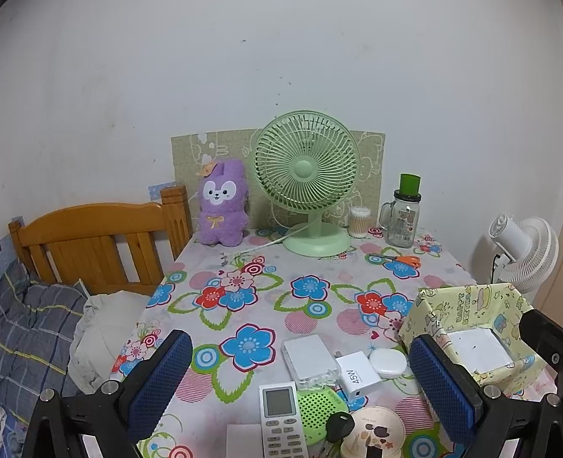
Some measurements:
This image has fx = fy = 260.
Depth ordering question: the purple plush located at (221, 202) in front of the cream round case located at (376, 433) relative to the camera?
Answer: No
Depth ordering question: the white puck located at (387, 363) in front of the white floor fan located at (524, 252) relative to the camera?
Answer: Yes
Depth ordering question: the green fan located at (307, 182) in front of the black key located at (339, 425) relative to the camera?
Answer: No
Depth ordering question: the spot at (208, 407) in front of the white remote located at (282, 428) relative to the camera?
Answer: No
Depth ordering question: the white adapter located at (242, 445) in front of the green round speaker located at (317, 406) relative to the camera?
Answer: Yes
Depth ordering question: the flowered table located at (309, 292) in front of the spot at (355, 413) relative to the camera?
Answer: No
